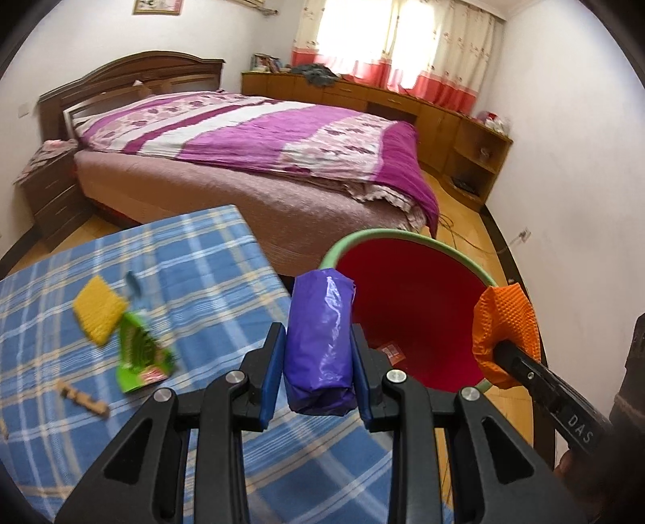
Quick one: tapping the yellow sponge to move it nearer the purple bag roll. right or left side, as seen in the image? left
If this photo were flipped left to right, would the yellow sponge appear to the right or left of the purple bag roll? right
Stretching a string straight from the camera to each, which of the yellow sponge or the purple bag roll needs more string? the yellow sponge
